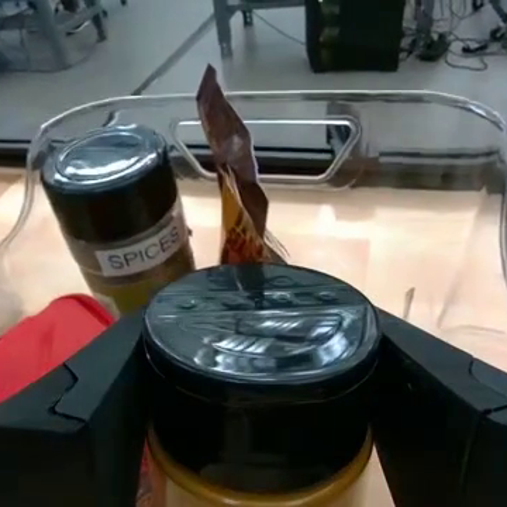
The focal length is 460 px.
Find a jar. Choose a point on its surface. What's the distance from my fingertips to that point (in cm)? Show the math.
Where the fingertips would meet: pixel (263, 328), depth ≈ 10.9 cm
Jar: pixel (259, 330), depth ≈ 8.2 cm
Forward = object depth − fingertip depth = 8.2 − 10.9 = -2.7 cm
Right of the fingertips ≈ -0.3 cm
Down from the fingertips ≈ -0.4 cm
Straight-line distance = √(forward² + right² + down²) = √((-2.7)² + (-0.3)² + (-0.4)²) = 2.7 cm
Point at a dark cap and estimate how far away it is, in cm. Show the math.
Location: (110, 185)
Edges: (52, 209), (167, 160)
Size in pixels = √((167 − 52)² + (209 − 160)²) = 125 px
Real size ≈ 4.1 cm
Distance = focal length × real size / size in pixels = 460 × 4.1 / 125 = 15.1 cm
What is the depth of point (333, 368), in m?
0.07
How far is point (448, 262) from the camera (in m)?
0.24
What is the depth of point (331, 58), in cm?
254.7
